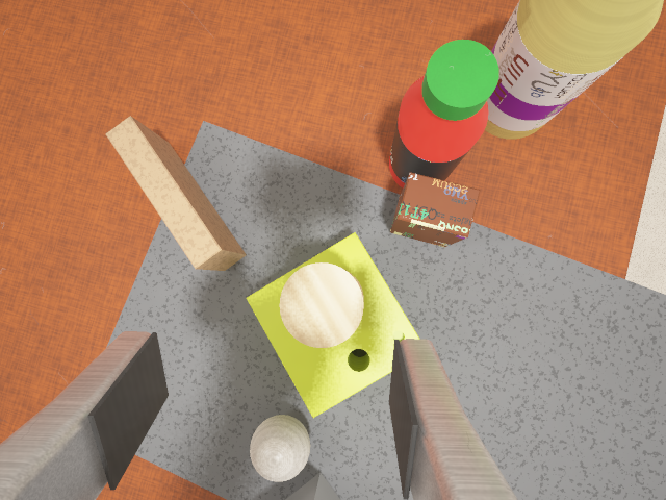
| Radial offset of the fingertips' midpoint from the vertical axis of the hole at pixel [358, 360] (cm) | 3 |
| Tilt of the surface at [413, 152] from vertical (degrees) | 0 |
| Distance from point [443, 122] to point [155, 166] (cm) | 18 |
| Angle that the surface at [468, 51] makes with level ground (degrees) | 0 |
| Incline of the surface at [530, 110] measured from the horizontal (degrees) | 90 |
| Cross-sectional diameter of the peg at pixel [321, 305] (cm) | 4 |
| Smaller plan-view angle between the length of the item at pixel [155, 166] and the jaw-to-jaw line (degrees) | 53 |
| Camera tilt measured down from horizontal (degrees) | 84 |
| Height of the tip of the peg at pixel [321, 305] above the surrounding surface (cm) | 6 |
